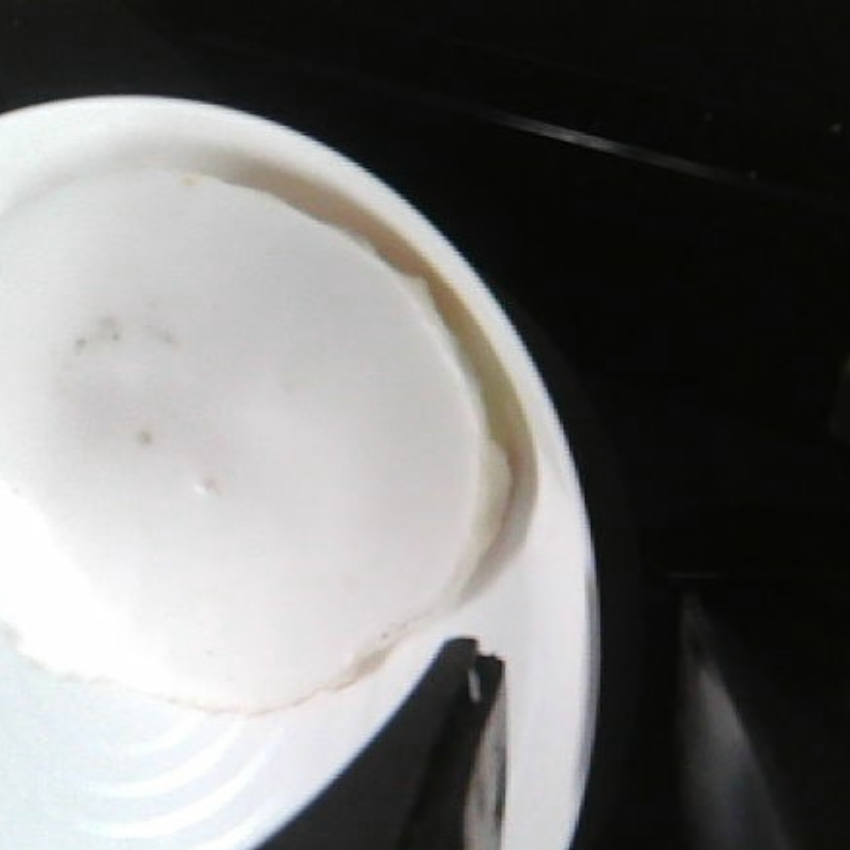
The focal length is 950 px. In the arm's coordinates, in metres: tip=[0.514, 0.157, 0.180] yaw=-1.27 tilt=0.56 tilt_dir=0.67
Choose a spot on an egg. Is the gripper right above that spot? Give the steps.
Egg: at (233, 475)
Going straight down, the gripper lands at: (651, 675)
Gap right in the picture ≈ -0.070 m
Gap up in the picture ≈ 0.035 m
Picture right, in the arm's axes = (cos(yaw), sin(yaw)) = (cos(-1.27), sin(-1.27)) = (0.296, -0.955)
Picture up, in the arm's axes = (-sin(yaw), cos(yaw)) = (0.955, 0.296)
Move = gap right * picture right + gap up * picture up = -0.070 * (0.296, -0.955) + 0.035 * (0.955, 0.296) = (0.013, 0.077) m
Target = tip + move = (0.514, 0.157) + (0.013, 0.077) = (0.527, 0.234) m
Distance to move = sqrt(0.013^2 + 0.077^2) = 0.078 m
Lined up (within 0.02 m)? 0.078 >= 0.02, so no
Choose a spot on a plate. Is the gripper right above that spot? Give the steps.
Plate: at (107, 798)
Going straight down, the gripper lands at: (651, 675)
Gap right in the picture ≈ -0.102 m
Gap up in the picture ≈ -0.021 m
Picture right, in the arm's axes = (cos(yaw), sin(yaw)) = (cos(-1.27), sin(-1.27)) = (0.296, -0.955)
Picture up, in the arm's axes = (-sin(yaw), cos(yaw)) = (0.955, 0.296)
Move = gap right * picture right + gap up * picture up = -0.102 * (0.296, -0.955) + (-0.021) * (0.955, 0.296) = (-0.050, 0.091) m
Target = tip + move = (0.514, 0.157) + (-0.050, 0.091) = (0.464, 0.248) m
Distance to move = sqrt((-0.050)^2 + 0.091^2) = 0.104 m
Lined up (within 0.02 m)? 0.104 >= 0.02, so no
